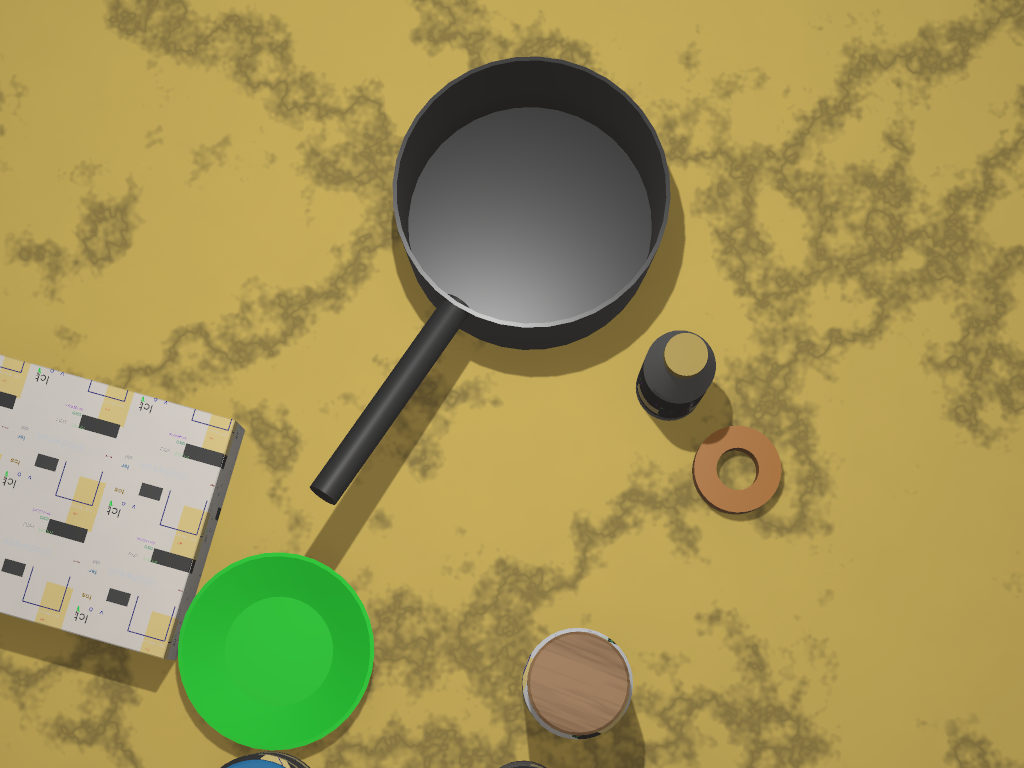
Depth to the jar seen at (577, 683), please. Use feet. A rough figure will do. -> 5 feet
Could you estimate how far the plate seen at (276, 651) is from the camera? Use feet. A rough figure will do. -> 5 feet
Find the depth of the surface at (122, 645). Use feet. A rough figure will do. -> 5 feet
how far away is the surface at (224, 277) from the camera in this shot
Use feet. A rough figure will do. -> 5 feet
